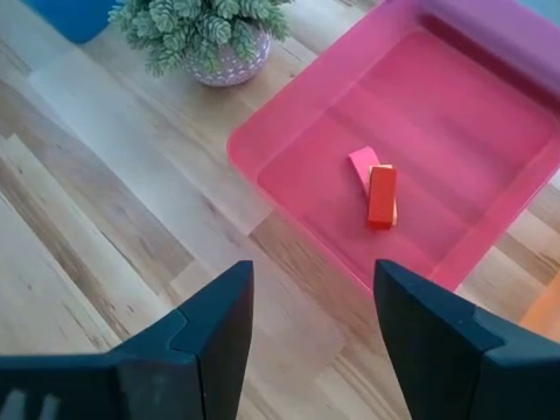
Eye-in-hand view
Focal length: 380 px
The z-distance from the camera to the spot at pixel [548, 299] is 29.2 cm.
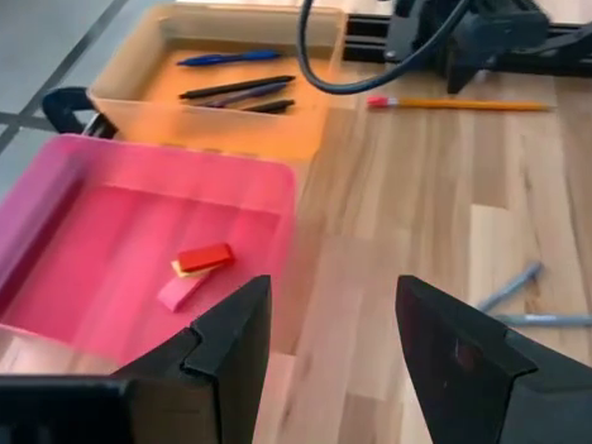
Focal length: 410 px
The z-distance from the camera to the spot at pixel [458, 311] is 8.2 cm.
